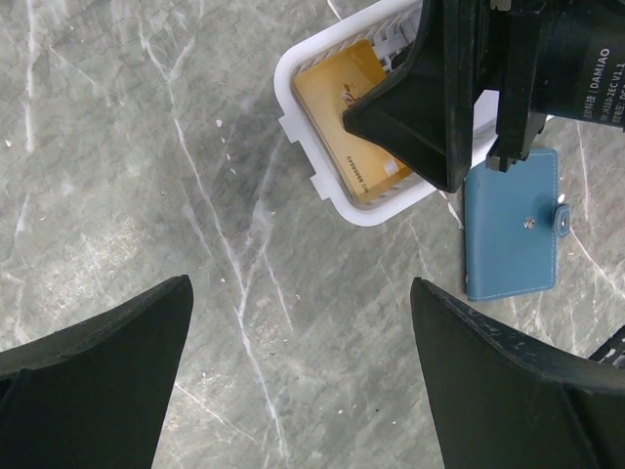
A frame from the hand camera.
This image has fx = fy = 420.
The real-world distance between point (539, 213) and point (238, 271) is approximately 218 mm.
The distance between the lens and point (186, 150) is 250 mm.
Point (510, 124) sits 172 mm from the camera.
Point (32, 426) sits 67 mm from the camera.
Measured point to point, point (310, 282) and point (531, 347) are 199 mm apart.
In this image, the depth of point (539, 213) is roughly 302 mm.
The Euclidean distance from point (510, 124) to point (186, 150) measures 174 mm.
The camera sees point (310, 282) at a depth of 279 mm.
